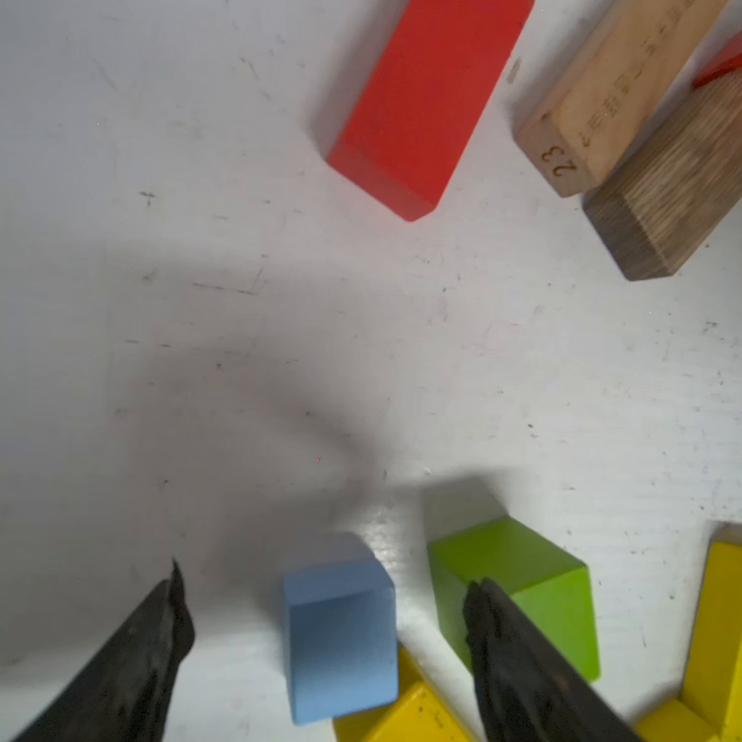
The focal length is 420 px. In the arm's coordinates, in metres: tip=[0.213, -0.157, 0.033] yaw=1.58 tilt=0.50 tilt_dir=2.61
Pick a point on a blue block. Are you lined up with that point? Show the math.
Blue block: pixel (339, 598)
Where the gripper would land: (300, 549)
Gap right in the image ≈ 0.007 m
Gap up in the image ≈ -0.006 m
Image right, in the arm's axes = (cos(yaw), sin(yaw)) = (cos(1.58), sin(1.58)) = (-0.009, 1.000)
Image up, in the arm's axes = (-sin(yaw), cos(yaw)) = (-1.000, -0.009)
Move = gap right × image right + gap up × image up = 0.007 × (-0.009, 1.000) + (-0.006) × (-1.000, -0.009) = (0.006, 0.007) m
Target = tip + move = (0.213, -0.157) + (0.006, 0.007) = (0.219, -0.150) m
Distance to move = √(0.006² + 0.007²) = 0.009 m
Lined up (within 0.02 m)? 0.009 < 0.02, so yes
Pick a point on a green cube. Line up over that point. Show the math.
Green cube: pixel (496, 550)
Where the gripper would land: (300, 549)
Gap right in the image ≈ 0.054 m
Gap up in the image ≈ 0.000 m
Image right, in the arm's axes = (cos(yaw), sin(yaw)) = (cos(1.58), sin(1.58)) = (-0.009, 1.000)
Image up, in the arm's axes = (-sin(yaw), cos(yaw)) = (-1.000, -0.009)
Move = gap right × image right + gap up × image up = 0.054 × (-0.009, 1.000) + 0.000 × (-1.000, -0.009) = (0.000, 0.054) m
Target = tip + move = (0.213, -0.157) + (0.000, 0.054) = (0.213, -0.103) m
Distance to move = √(0.000² + 0.054²) = 0.054 m
Lined up already (within 0.02 m)? 0.054 ≥ 0.02, so no
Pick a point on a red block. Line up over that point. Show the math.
Red block: pixel (397, 150)
Where the gripper would land: (300, 549)
Gap right in the image ≈ 0.022 m
Gap up in the image ≈ 0.099 m
Image right, in the arm's axes = (cos(yaw), sin(yaw)) = (cos(1.58), sin(1.58)) = (-0.009, 1.000)
Image up, in the arm's axes = (-sin(yaw), cos(yaw)) = (-1.000, -0.009)
Move = gap right × image right + gap up × image up = 0.022 × (-0.009, 1.000) + 0.099 × (-1.000, -0.009) = (-0.099, 0.021) m
Target = tip + move = (0.213, -0.157) + (-0.099, 0.021) = (0.114, -0.136) m
Distance to move = √((-0.099)² + 0.021²) = 0.101 m
Lined up already (within 0.02 m)? 0.101 ≥ 0.02, so no
